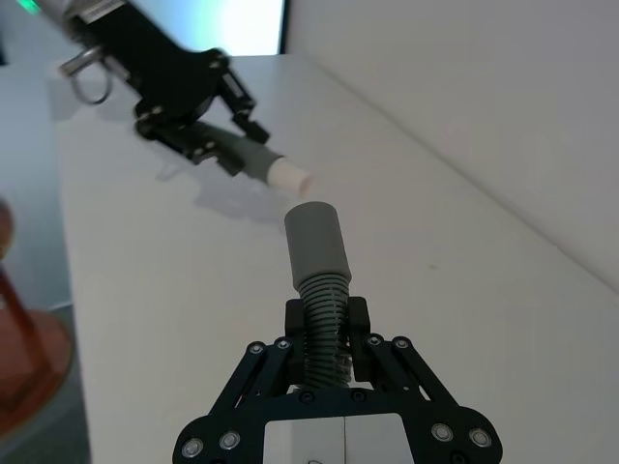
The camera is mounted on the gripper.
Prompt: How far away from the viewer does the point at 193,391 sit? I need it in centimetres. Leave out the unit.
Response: 28.1

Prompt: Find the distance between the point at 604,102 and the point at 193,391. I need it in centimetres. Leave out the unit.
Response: 46.9

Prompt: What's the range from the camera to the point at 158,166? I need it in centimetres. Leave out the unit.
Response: 46.0

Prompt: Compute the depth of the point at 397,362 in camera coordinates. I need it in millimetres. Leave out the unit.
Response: 138

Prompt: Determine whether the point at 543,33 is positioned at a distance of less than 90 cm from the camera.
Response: Yep.

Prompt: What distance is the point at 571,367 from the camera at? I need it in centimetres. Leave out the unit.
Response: 31.3

